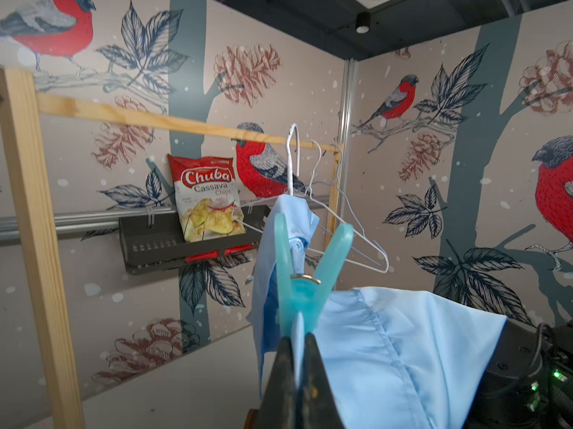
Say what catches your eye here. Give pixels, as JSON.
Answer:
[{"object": "teal clothespin", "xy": [302, 303]}]

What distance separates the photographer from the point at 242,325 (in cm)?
90.4

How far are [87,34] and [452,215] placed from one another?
1.027 metres

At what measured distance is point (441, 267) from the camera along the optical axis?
78.4 cm

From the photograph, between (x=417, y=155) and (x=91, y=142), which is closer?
(x=91, y=142)

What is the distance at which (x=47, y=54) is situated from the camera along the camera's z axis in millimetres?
476

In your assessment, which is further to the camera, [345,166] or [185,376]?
[345,166]

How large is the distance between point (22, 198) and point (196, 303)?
27.59 inches

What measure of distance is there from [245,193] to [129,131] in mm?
361

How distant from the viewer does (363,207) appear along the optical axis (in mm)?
991

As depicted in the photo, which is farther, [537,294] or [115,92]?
[537,294]

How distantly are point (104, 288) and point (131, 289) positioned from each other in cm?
6.0

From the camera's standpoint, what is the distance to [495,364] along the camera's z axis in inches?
7.54

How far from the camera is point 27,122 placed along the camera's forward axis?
0.148 meters

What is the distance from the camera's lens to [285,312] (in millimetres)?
94

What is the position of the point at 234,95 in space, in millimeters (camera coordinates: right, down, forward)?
(-156, -337, 726)

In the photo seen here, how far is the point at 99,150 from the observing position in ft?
1.834

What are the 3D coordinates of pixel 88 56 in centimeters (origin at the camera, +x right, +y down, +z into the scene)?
(-41.8, -31.4, 51.4)
